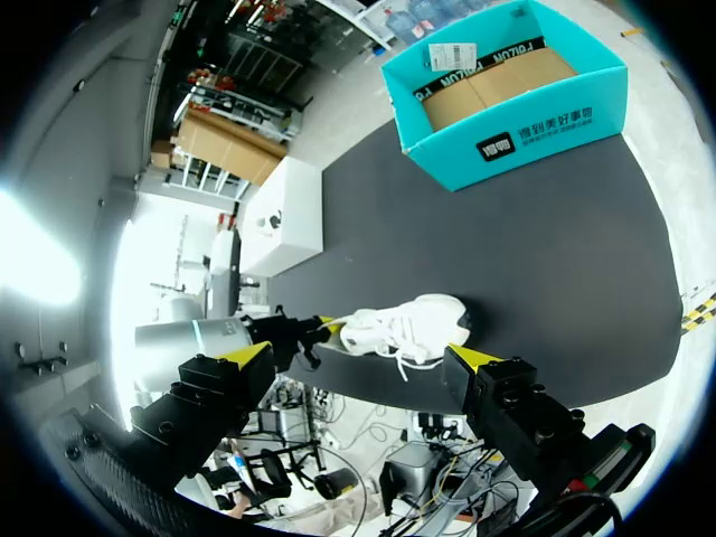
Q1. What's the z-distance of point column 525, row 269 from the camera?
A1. Around 0.30 meters.

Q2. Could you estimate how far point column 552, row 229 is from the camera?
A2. Around 0.28 meters.

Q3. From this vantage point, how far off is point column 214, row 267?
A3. Around 1.71 meters.

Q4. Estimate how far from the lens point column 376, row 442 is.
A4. Around 1.30 meters.

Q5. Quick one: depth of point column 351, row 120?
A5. Around 2.17 meters.

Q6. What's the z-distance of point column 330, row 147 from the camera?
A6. Around 2.35 meters.

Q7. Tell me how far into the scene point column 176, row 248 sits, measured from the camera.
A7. Around 3.74 meters.

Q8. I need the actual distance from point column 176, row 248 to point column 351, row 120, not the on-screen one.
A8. Around 4.14 meters.

